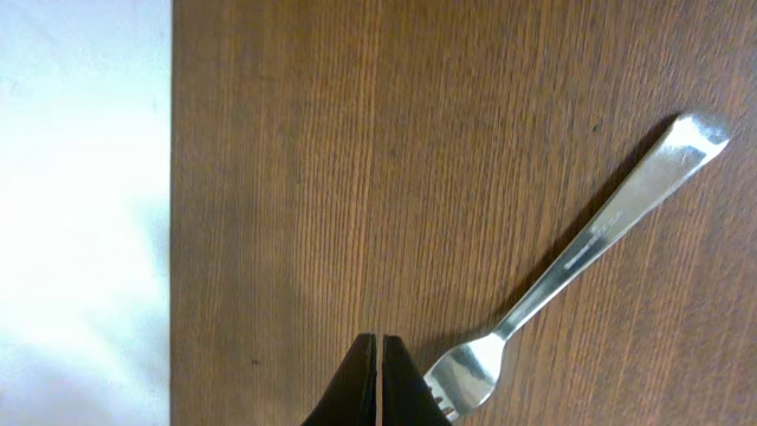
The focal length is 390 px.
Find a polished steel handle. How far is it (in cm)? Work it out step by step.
Pixel: (694, 140)
Endpoints: (499, 334), (716, 117)
Apparent size = √((716 − 499)² + (334 − 117)²) = 307 px
True size ≈ 12.0 cm
Depth = focal length × true size / apparent size = 390 × 12.0 / 307 = 15.2 cm
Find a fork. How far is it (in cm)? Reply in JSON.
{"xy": [461, 378], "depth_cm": 17.7}
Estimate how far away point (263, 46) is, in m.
0.21
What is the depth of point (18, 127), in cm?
30.3
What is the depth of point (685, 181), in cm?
14.5
